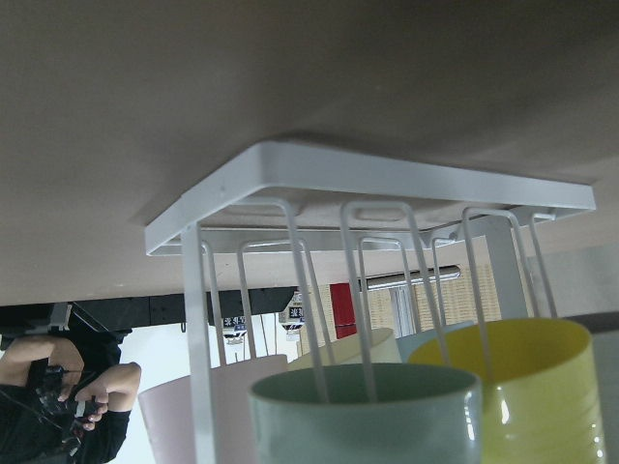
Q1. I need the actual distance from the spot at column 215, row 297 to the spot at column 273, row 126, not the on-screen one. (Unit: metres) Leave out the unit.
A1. 0.118

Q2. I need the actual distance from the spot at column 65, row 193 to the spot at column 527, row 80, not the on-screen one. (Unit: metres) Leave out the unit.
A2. 0.161

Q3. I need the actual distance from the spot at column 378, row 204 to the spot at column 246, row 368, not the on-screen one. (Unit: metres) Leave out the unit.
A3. 0.099

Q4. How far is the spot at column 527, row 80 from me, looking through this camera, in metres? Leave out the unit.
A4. 0.120

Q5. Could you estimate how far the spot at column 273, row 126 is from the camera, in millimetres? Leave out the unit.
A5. 131

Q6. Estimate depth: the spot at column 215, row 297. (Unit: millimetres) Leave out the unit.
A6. 224

